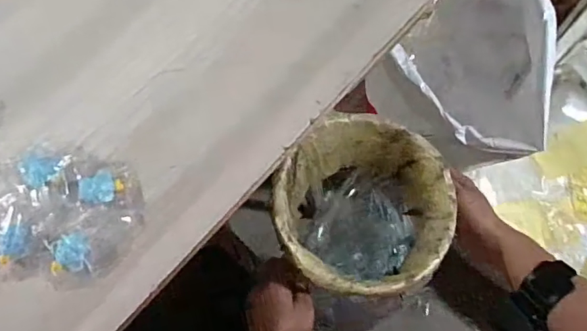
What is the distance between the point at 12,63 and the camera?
0.544 m

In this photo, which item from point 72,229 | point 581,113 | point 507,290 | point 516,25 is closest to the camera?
point 72,229

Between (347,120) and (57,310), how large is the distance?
32.0 centimetres

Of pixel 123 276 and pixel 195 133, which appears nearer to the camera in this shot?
pixel 123 276

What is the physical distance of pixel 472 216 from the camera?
538mm

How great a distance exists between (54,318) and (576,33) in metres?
1.066

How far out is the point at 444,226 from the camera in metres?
0.506

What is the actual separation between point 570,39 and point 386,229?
0.735 meters

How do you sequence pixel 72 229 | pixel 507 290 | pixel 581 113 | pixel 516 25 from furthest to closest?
1. pixel 581 113
2. pixel 516 25
3. pixel 507 290
4. pixel 72 229

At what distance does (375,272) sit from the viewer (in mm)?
608

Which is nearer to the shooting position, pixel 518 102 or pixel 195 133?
pixel 195 133

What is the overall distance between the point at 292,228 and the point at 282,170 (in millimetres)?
57

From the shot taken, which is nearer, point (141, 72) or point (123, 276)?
point (123, 276)

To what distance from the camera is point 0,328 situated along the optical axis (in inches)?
18.31

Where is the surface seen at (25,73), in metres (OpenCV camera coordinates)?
(-0.266, -0.092, 0.541)

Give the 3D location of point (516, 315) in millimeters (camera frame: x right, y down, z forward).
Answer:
(228, 153, 513)

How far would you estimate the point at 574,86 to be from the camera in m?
1.071

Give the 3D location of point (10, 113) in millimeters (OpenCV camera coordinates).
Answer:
(-271, -50, 523)

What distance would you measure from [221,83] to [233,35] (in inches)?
2.12

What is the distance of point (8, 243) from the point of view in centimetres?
46.1

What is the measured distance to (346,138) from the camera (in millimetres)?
552

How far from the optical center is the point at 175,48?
54.8 centimetres
